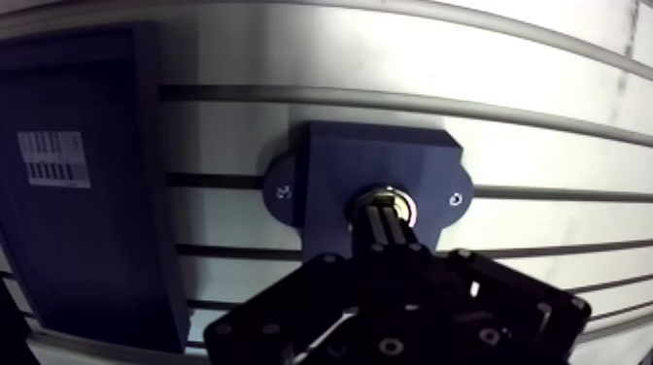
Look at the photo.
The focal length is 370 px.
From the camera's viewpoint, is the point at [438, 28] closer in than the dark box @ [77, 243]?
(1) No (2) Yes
2
